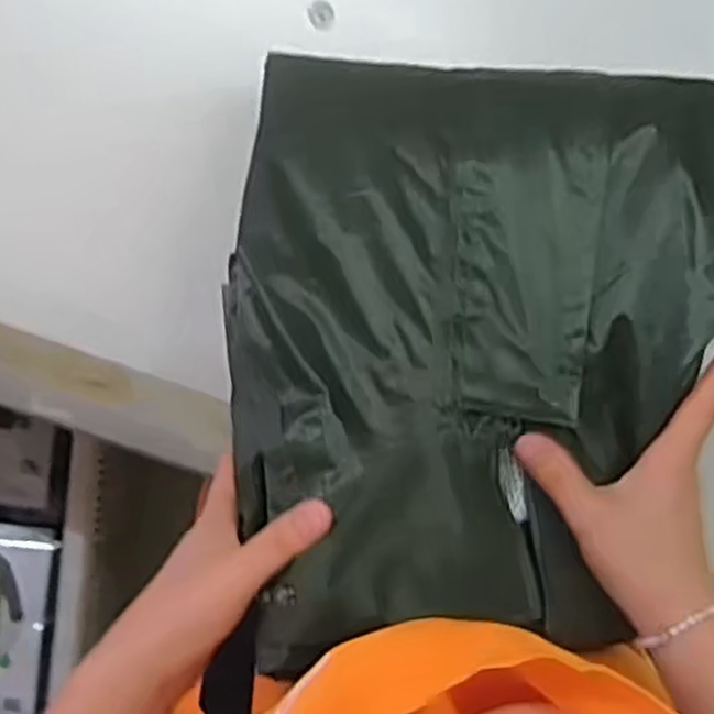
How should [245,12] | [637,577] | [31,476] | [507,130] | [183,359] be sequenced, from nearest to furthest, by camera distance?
1. [637,577]
2. [507,130]
3. [183,359]
4. [245,12]
5. [31,476]

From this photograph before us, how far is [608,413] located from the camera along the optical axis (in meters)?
0.440

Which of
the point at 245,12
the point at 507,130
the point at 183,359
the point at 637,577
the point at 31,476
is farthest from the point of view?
the point at 31,476

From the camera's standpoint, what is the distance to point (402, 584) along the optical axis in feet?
1.219

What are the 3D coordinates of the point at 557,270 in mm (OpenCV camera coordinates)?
(99, -42, 432)

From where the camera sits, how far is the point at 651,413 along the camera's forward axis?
16.82 inches

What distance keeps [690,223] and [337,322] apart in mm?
179

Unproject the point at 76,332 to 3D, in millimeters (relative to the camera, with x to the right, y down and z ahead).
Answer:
(-173, -14, 539)

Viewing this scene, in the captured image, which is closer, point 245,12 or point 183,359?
point 183,359

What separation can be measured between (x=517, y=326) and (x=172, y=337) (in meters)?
0.220

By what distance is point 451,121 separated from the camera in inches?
17.26

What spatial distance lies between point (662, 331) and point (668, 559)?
111 millimetres

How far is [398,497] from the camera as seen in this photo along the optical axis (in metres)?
0.387

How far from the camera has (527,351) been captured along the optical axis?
425 mm

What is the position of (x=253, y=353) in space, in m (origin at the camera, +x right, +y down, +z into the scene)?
(-0.050, -0.001, 0.419)

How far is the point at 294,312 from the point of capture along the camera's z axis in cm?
40.8

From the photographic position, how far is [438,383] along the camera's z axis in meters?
0.412

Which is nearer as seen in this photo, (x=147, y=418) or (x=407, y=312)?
(x=407, y=312)

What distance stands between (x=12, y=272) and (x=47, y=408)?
0.087 meters

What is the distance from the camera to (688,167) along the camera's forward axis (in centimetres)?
43.3

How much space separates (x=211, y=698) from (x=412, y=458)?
183mm

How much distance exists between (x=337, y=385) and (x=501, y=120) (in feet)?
0.508

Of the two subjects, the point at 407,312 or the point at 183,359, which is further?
the point at 183,359
